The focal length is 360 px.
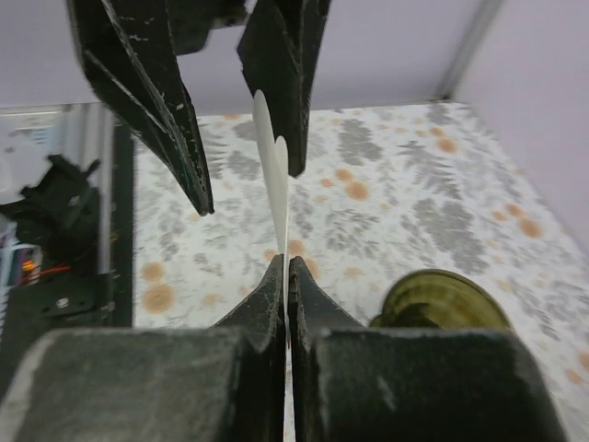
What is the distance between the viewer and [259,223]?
55.7cm

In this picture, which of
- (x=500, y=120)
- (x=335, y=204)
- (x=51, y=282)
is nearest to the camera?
(x=51, y=282)

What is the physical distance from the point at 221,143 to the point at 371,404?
25.57 inches

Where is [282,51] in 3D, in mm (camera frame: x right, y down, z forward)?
(-4, -74, 156)

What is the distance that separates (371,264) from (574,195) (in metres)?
0.382

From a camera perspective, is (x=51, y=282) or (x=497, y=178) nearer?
(x=51, y=282)

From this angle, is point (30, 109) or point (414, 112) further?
point (414, 112)

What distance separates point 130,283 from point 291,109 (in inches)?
16.01

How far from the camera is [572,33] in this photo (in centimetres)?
56.9

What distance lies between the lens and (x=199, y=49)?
0.597 ft

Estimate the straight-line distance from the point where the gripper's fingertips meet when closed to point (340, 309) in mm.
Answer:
60

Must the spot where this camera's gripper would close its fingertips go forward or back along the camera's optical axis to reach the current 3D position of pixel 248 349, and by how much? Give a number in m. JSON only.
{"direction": "back", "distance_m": 0.110}

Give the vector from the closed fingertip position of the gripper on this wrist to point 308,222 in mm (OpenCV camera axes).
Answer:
(27, -17, 418)

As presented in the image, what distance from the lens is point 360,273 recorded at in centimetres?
52.7

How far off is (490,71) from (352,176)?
0.390 m

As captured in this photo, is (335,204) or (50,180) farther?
(335,204)

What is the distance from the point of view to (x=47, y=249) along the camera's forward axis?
43.5 centimetres

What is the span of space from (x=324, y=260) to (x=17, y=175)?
1.242 feet

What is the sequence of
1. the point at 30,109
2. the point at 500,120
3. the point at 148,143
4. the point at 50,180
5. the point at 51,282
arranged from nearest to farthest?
the point at 148,143, the point at 50,180, the point at 51,282, the point at 30,109, the point at 500,120

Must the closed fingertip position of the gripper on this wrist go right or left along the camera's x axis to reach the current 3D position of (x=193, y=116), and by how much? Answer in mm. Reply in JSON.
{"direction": "left", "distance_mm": 37}

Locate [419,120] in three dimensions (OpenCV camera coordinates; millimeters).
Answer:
(263, -213, 750)

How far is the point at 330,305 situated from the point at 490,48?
32.56 inches

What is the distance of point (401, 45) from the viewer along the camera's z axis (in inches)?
28.68

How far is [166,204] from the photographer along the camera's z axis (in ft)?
1.827

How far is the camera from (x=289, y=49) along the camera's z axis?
15.2 cm

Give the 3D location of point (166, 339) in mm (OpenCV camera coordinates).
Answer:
(-12, 11, 34)

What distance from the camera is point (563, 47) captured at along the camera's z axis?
58.5 cm
